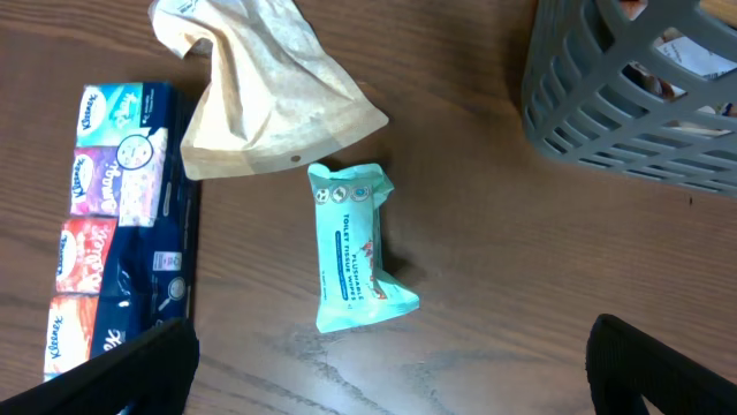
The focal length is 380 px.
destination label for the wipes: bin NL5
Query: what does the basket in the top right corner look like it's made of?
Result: grey plastic
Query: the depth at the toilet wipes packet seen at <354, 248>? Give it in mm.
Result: 260
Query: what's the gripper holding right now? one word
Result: nothing
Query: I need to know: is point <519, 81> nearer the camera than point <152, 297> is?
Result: no
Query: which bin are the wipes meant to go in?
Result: bin NL5
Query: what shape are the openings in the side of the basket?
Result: long rounded slots
